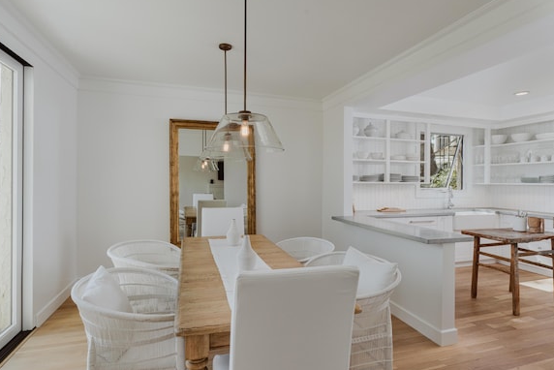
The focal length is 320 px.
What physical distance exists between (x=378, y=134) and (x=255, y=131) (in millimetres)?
3387

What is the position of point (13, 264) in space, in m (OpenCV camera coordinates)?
(-2.17, 0.65, 2.67)

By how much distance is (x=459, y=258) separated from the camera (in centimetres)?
486

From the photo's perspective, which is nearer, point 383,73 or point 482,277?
point 383,73

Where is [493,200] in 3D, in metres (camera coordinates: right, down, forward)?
(3.88, 0.27, 5.65)

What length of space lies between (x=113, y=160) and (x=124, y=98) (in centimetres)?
75

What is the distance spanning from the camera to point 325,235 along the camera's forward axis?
4.50 metres

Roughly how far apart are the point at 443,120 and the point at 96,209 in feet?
16.9

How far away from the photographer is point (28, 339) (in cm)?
267

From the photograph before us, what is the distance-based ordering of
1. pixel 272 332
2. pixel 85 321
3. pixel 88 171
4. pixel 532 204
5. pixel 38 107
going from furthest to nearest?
pixel 532 204 → pixel 88 171 → pixel 38 107 → pixel 85 321 → pixel 272 332

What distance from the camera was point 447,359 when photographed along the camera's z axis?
93.2 inches

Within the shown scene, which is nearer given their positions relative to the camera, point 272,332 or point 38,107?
point 272,332

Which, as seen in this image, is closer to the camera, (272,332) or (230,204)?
(272,332)

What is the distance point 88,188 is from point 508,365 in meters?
4.28

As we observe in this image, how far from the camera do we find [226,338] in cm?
138

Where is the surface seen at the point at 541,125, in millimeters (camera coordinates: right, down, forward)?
(4180, -942, 4937)

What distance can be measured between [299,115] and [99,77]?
8.24 feet

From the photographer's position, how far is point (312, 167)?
179 inches

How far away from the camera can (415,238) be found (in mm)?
2679

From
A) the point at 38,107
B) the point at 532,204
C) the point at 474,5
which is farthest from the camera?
the point at 532,204

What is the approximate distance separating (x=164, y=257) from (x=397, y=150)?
3.84 meters

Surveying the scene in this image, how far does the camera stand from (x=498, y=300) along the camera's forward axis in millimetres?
3512

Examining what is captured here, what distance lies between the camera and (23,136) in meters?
2.72
